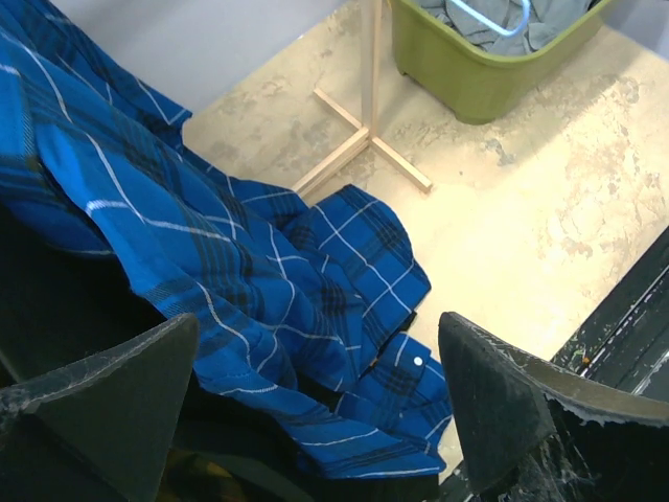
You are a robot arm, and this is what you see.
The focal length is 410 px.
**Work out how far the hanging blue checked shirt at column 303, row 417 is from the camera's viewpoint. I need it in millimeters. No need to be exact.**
259

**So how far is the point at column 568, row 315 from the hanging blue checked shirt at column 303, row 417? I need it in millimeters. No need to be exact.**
478

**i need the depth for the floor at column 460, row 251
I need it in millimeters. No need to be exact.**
623

